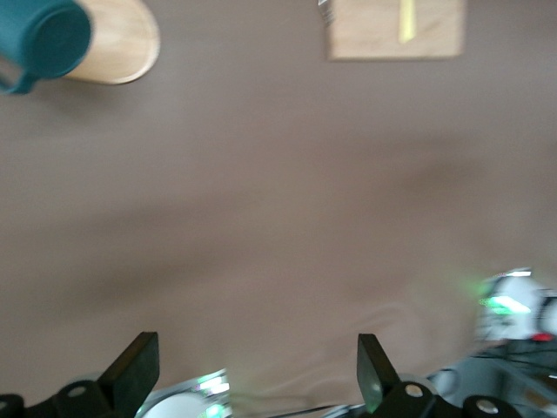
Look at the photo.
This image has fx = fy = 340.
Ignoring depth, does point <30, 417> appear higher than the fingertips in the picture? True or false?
false

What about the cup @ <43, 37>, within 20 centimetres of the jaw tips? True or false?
false

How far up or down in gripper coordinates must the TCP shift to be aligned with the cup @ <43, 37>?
23.6 centimetres up

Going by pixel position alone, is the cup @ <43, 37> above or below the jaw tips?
above

